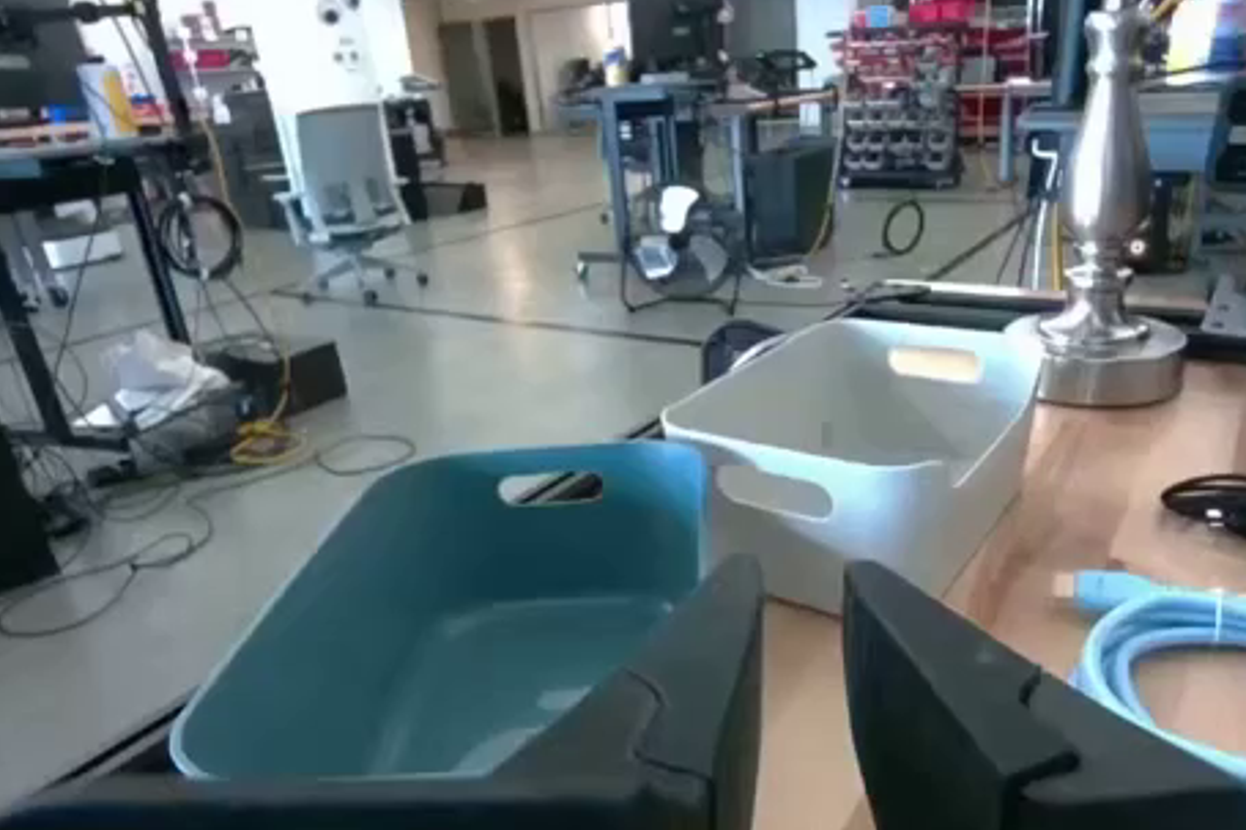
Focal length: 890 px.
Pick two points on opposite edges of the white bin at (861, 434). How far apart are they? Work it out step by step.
Real span ≈ 14.7 cm
Edges: (701, 453), (1017, 482)
Span in the image = √((1017 − 701)² + (482 − 453)²) = 317 px
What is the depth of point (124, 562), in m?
2.338
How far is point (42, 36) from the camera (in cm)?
217.5
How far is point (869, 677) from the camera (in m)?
0.090
